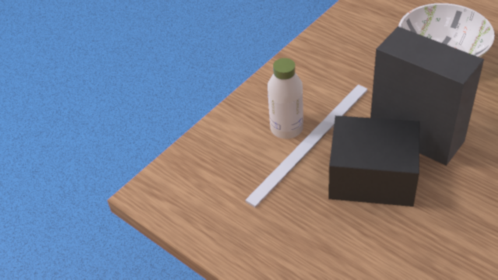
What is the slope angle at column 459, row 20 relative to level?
53°
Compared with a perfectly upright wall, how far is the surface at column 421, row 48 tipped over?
90°
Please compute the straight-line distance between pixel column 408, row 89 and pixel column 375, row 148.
9 cm
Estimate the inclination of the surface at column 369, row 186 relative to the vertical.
0°
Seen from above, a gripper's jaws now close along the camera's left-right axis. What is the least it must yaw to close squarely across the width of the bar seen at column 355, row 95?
43°
